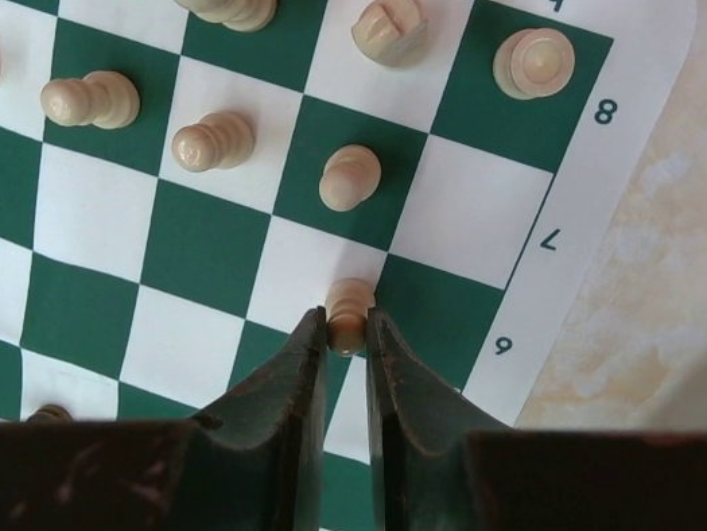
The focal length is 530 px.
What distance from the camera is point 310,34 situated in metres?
0.141

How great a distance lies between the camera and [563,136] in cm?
14.1

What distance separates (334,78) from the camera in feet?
0.473

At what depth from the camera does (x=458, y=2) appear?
0.438ft

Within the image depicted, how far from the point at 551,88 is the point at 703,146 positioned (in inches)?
2.31

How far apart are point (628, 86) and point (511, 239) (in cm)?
5.0

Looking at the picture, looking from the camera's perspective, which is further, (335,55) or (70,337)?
(70,337)

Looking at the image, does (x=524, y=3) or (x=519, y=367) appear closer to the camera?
(x=524, y=3)

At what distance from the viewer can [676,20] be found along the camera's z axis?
0.128 m

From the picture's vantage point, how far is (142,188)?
16.3cm

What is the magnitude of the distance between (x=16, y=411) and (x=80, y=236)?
7.8 centimetres

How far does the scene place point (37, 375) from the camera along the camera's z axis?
0.191 m

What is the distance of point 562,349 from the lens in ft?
0.534

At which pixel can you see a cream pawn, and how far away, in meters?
(352, 303), 0.154 meters

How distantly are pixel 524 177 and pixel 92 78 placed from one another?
0.398ft

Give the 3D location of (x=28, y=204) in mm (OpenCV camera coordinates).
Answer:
(-104, -20, 169)

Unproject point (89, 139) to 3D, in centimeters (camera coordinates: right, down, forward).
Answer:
(-8.0, -3.8, 15.9)

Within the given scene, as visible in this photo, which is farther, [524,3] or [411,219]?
[411,219]
